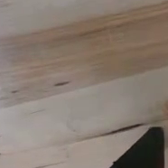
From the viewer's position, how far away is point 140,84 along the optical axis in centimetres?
9.2

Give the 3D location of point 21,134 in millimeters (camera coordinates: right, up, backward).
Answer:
(-21, -18, -110)

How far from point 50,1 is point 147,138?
49mm

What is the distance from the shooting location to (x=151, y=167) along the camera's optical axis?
71 mm

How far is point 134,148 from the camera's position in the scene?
83mm

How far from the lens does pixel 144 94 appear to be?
3.65 inches

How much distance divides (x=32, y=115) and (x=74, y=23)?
3.6 cm

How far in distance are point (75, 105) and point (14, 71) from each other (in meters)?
0.021

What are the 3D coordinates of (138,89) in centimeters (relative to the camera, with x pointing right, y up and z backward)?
(1.7, -0.2, -9.3)

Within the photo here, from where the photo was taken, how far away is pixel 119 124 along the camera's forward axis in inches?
3.94

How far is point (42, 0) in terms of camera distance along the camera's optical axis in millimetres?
87

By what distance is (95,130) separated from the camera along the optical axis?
0.339ft

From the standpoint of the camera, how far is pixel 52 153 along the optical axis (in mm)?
112

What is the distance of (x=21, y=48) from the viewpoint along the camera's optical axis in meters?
0.095

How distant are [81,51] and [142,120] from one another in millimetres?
30

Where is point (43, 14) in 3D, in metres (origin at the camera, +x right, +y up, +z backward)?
(-0.011, 0.019, -0.089)

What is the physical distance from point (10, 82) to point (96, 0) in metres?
0.039
